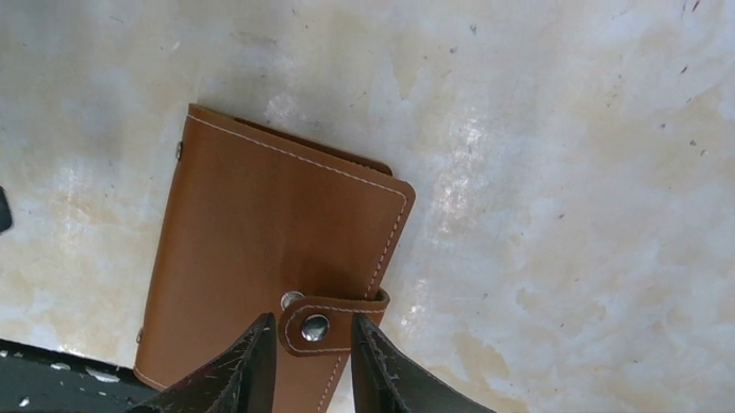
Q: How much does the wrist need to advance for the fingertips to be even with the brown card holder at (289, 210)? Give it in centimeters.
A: 3.0 cm
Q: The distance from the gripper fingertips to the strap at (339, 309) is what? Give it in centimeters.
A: 1.1 cm
